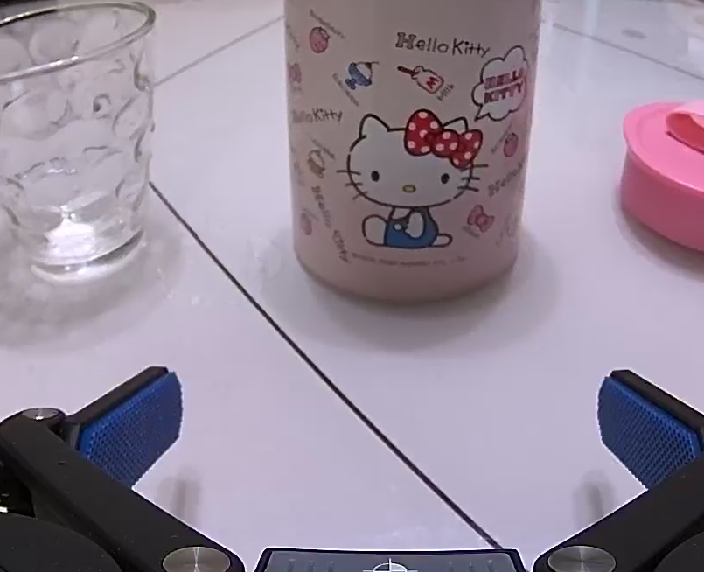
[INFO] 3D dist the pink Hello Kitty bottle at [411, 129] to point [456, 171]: 2.1cm
